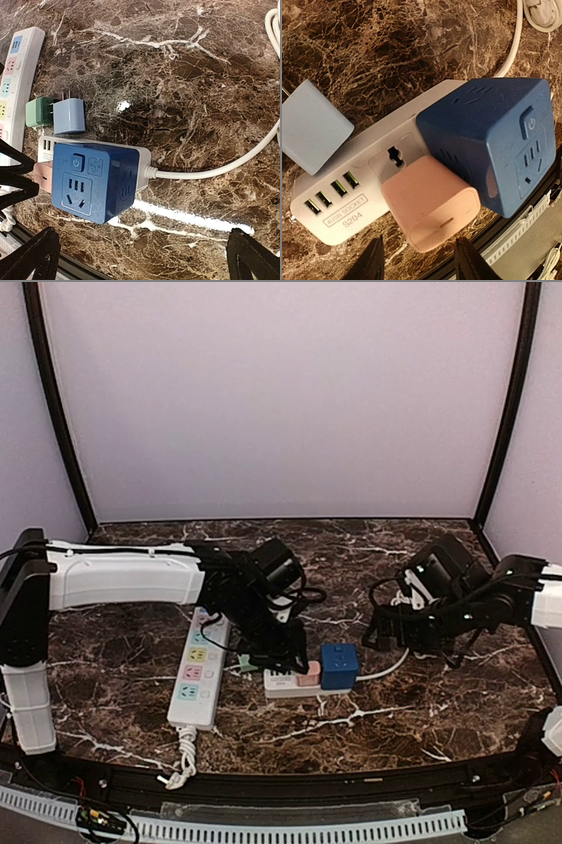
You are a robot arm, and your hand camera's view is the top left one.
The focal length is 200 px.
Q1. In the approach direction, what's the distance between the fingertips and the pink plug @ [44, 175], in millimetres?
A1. 90 millimetres

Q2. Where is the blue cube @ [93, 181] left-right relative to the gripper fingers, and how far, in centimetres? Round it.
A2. 4 centimetres left

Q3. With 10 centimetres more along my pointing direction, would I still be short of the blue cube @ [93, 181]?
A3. no

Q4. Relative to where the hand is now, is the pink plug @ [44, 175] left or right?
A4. left

